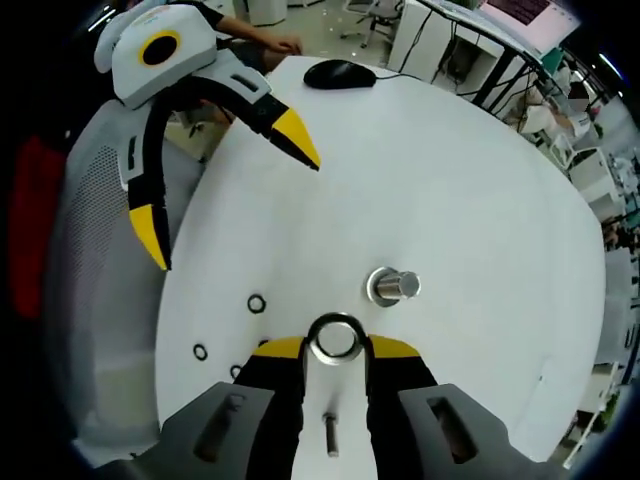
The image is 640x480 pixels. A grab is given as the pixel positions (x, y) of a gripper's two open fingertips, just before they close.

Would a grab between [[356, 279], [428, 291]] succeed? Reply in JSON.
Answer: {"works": true}

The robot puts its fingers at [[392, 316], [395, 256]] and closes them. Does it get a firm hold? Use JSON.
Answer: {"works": true}

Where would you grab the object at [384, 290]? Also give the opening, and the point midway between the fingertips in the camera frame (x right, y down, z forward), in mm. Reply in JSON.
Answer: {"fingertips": [[368, 266], [418, 305]], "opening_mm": 55, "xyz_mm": [54, 34, 164]}

